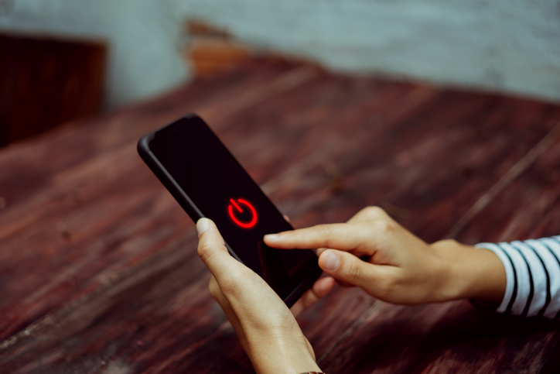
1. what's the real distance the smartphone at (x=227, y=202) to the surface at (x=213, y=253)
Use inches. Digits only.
2.3
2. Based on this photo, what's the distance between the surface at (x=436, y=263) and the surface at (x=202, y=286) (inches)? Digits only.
7.7
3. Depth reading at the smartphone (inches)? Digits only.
17.5
